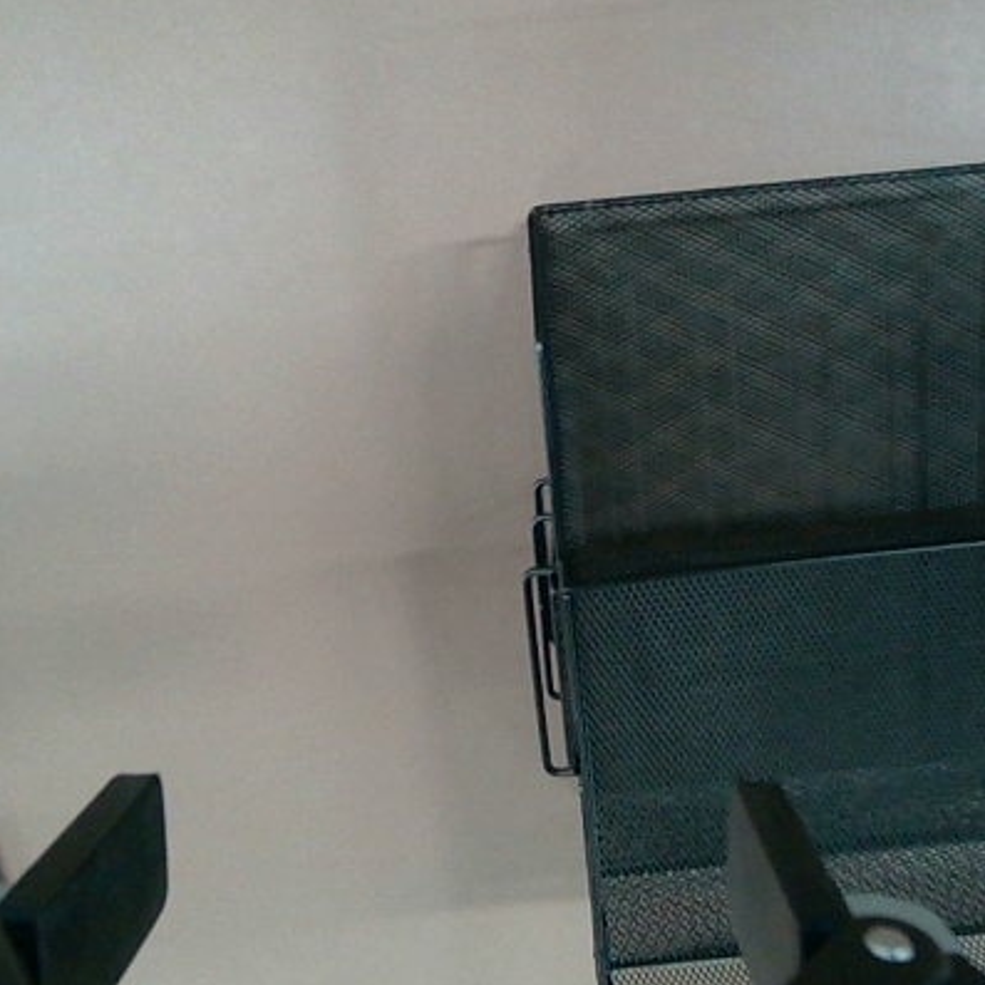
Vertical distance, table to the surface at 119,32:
0 cm
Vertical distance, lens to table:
48 cm
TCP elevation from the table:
33 cm
